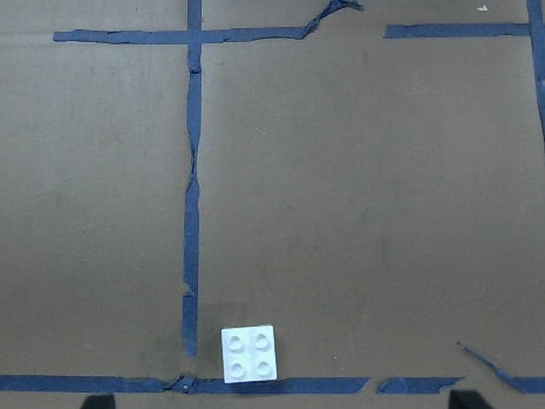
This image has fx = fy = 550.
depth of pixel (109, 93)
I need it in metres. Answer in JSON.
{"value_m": 0.377}
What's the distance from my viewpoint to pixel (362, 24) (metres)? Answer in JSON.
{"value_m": 0.388}
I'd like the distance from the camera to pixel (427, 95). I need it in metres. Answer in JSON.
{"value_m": 0.379}
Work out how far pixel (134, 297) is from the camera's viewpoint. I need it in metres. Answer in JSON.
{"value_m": 0.352}
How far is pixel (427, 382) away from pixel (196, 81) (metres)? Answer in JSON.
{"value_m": 0.250}
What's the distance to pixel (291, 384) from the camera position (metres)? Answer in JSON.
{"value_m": 0.344}
